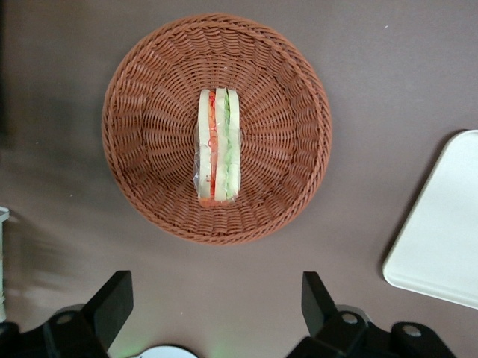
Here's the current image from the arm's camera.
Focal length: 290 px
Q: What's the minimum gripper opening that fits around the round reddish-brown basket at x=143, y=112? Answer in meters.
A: about 0.287 metres
